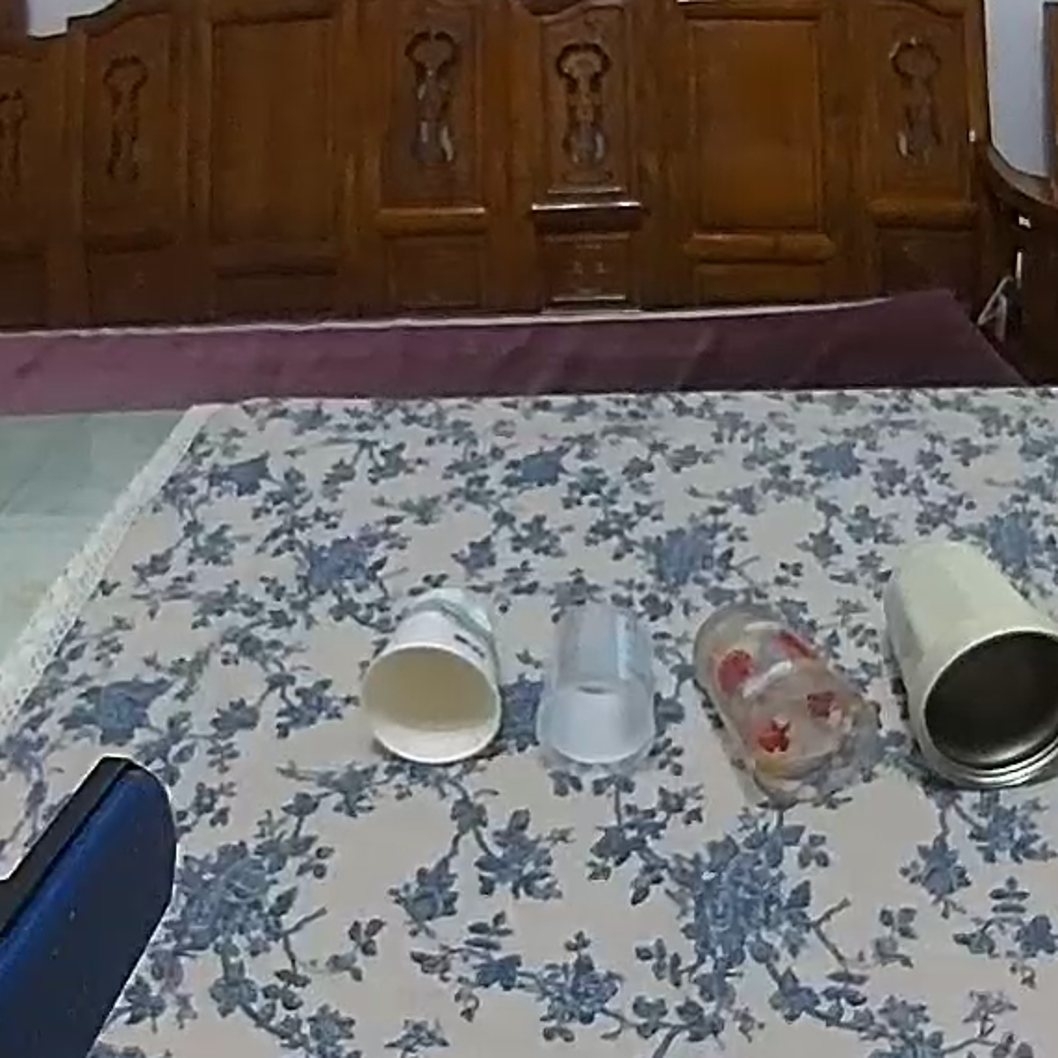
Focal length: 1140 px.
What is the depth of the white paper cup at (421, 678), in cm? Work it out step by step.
Physical size ≈ 7.0 cm
Edge pixels: (362, 684), (499, 671)
Size in pixels = √((499 − 362)² + (684 − 671)²) = 138 px
Depth = focal length × physical size ÷ size in pixels = 1140 × 7.0 ÷ 138 = 57.8 cm
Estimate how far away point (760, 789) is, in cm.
54.5
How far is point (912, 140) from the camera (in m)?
1.60
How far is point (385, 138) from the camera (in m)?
1.61
